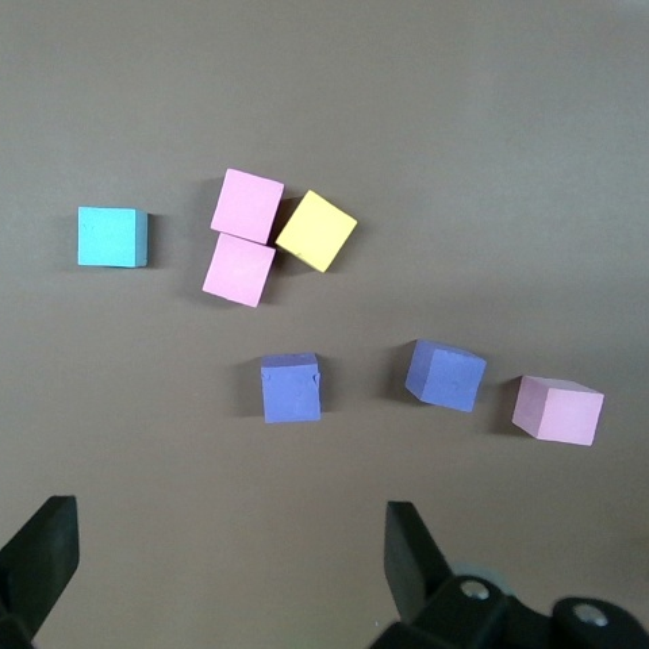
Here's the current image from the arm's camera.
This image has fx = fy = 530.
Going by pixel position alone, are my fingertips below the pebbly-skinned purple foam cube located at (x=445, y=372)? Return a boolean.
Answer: true
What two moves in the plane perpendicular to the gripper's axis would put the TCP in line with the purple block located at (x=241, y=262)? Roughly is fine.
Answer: left by 2 centimetres, up by 10 centimetres
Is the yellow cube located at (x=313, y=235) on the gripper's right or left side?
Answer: right
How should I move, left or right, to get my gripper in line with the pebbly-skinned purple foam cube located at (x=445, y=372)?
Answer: right
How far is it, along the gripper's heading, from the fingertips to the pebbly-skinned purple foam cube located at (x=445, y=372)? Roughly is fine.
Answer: 40 centimetres
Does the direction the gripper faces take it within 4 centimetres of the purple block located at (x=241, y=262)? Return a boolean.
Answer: false
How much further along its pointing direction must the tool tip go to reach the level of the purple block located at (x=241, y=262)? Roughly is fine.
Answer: 39 centimetres
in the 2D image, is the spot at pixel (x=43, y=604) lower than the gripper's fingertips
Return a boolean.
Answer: true
